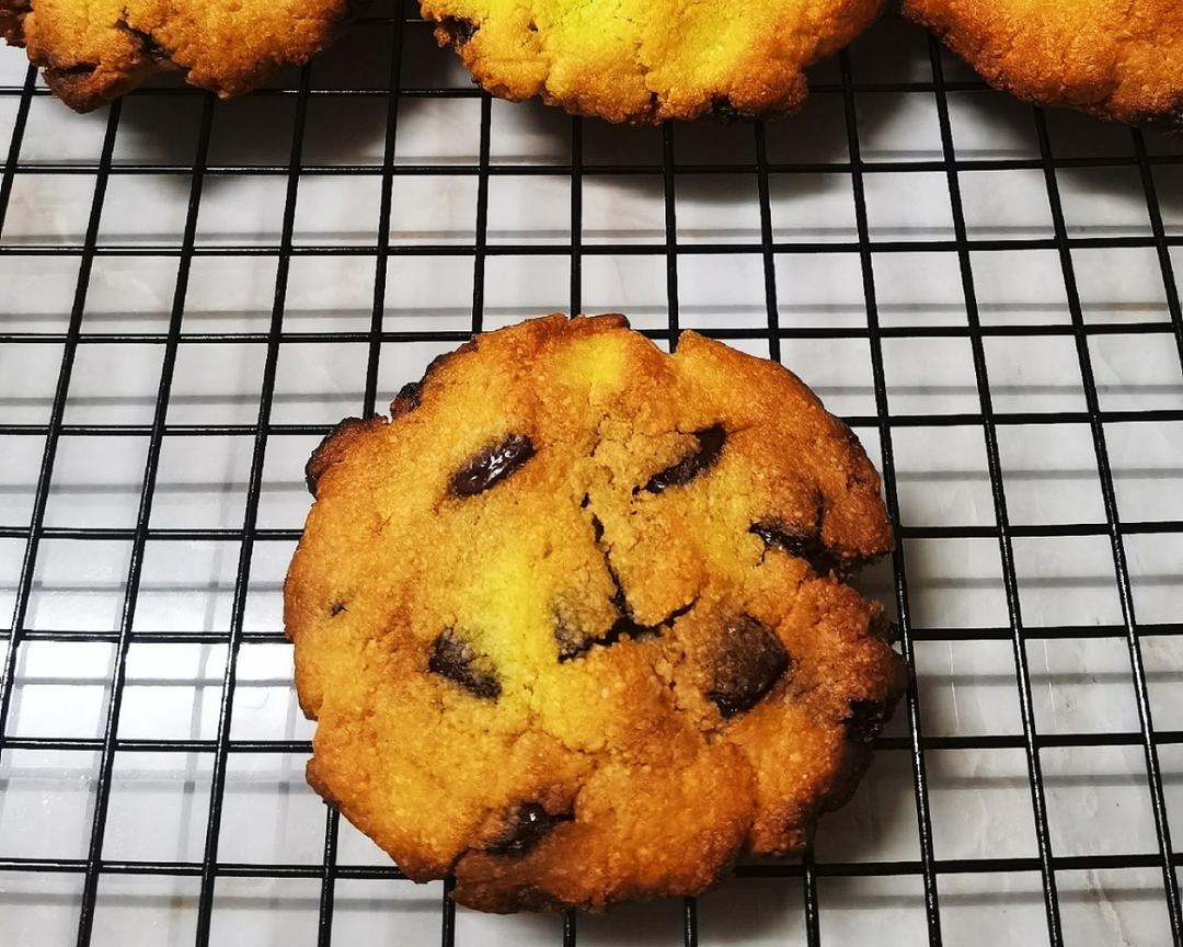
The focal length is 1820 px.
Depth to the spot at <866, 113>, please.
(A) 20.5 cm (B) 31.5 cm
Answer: (B) 31.5 cm
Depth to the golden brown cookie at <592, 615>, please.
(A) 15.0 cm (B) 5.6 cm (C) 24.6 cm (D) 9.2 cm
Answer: (C) 24.6 cm
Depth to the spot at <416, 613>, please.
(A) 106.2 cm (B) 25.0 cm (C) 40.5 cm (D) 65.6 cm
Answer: (B) 25.0 cm
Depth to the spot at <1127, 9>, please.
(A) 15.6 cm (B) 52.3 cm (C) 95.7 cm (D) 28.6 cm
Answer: (D) 28.6 cm
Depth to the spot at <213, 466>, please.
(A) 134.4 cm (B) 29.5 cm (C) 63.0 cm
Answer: (B) 29.5 cm
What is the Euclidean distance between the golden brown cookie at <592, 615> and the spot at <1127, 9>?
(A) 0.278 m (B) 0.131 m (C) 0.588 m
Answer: (B) 0.131 m
